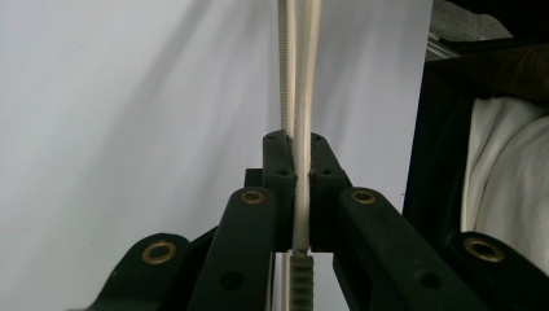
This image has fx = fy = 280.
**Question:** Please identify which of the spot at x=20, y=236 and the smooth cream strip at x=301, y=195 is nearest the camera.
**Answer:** Comparing how far the spot at x=20, y=236 and the smooth cream strip at x=301, y=195 are from the camera, the nearer is the smooth cream strip at x=301, y=195.

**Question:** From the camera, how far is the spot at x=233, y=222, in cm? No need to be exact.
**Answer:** From the viewpoint of this photo, the spot at x=233, y=222 is 7 cm away.

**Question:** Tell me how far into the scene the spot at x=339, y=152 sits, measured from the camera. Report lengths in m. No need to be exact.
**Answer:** In this image, the depth of the spot at x=339, y=152 is roughly 0.19 m.

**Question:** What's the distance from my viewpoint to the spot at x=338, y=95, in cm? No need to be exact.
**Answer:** The camera sees the spot at x=338, y=95 at a depth of 20 cm.

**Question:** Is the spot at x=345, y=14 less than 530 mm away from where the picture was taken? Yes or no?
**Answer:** yes

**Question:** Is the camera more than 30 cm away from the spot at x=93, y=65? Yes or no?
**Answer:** no

